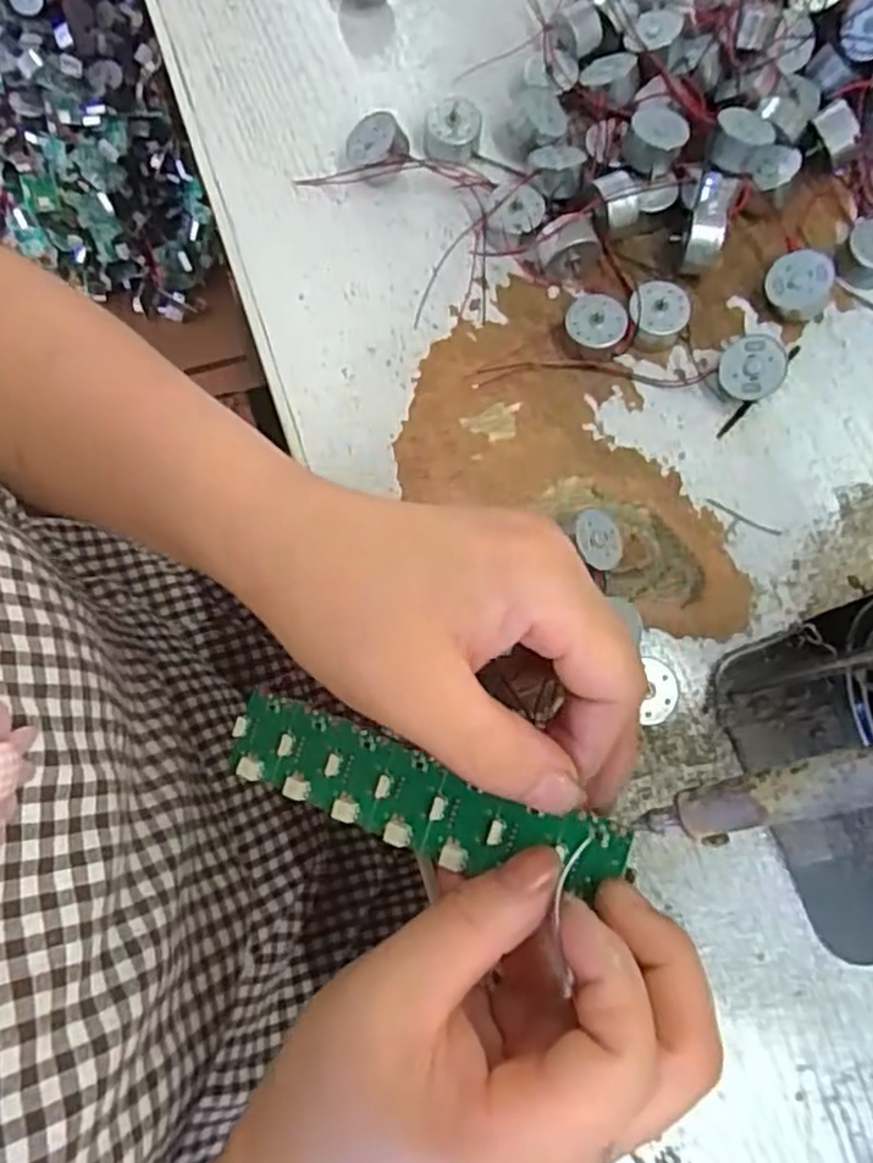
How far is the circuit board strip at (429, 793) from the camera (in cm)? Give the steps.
Opposite edges: (234, 725), (624, 876)
True size ≈ 13.2 cm
Size in pixels = √((624 - 234)² + (876 - 725)²) = 418 px
Focal length ≈ 760 px
Distance = focal length × true size / size in pixels = 760 × 13.2 / 418 = 24.0 cm
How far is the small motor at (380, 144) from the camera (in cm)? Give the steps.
Opposite edges: (344, 146), (410, 146)
True size ≈ 2.7 cm
Size in pixels = 410 - 344 = 66 px
Distance = focal length × true size / size in pixels = 760 × 2.7 / 66 = 31.1 cm
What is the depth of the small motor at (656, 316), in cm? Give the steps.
Opposite edges: (659, 280), (659, 352)
True size ≈ 2.9 cm
Size in pixels = 352 - 280 = 72 px
Distance = focal length × true size / size in pixels = 760 × 2.9 / 72 = 30.6 cm
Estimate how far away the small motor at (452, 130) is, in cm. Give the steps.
Opposite edges: (454, 96), (454, 164)
True size ≈ 2.8 cm
Size in pixels = 164 - 96 = 68 px
Distance = focal length × true size / size in pixels = 760 × 2.8 / 68 = 31.3 cm
